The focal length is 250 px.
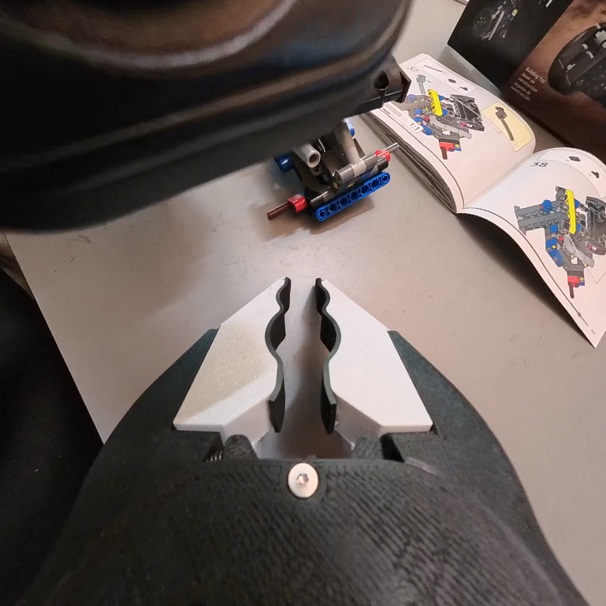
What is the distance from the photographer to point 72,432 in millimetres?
124

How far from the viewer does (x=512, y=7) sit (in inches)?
7.69

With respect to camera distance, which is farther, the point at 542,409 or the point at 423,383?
the point at 542,409

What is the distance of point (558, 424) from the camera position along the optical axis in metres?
0.15

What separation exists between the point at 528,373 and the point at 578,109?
0.22 m

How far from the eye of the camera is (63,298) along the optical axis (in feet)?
0.45

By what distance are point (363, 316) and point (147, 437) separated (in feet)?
0.26

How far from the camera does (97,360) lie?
130 millimetres

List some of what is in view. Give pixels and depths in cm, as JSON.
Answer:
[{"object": "dark box", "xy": [550, 65], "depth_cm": 19.9}, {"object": "open instruction booklet", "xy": [491, 170], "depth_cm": 19.3}]

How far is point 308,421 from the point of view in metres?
0.14

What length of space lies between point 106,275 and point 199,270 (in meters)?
0.05

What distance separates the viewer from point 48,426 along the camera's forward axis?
0.399 ft

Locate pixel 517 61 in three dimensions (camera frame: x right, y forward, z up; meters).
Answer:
(0.178, 0.211, 0.200)

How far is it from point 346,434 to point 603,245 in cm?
24.5

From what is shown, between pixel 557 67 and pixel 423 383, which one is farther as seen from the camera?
pixel 557 67

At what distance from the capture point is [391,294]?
0.536ft

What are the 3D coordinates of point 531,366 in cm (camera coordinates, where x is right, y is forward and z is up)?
(14.6, 16.2, -4.1)

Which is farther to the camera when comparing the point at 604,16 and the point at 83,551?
the point at 604,16
